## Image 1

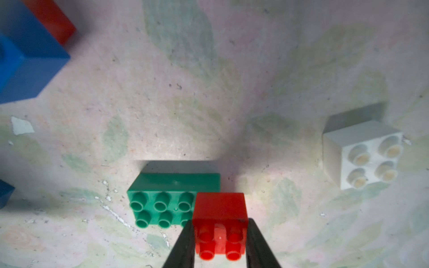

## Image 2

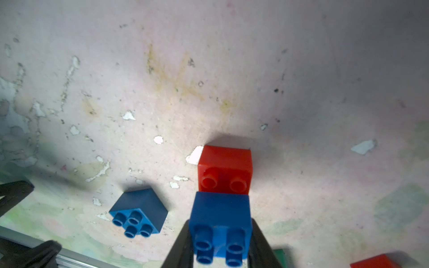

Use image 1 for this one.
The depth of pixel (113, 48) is 3.4 inches.
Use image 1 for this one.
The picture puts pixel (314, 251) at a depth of 6.2 inches.
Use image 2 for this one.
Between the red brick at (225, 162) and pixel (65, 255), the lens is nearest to the red brick at (225, 162).
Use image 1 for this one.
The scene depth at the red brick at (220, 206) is 3.4 inches.
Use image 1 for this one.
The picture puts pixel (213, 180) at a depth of 4.4 inches.
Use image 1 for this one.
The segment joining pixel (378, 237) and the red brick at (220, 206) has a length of 6.9 inches.
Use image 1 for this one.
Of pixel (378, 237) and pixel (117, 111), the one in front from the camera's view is pixel (117, 111).
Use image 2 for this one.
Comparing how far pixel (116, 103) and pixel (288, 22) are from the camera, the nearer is pixel (288, 22).
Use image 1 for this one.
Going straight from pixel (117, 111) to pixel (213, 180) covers 3.1 inches.
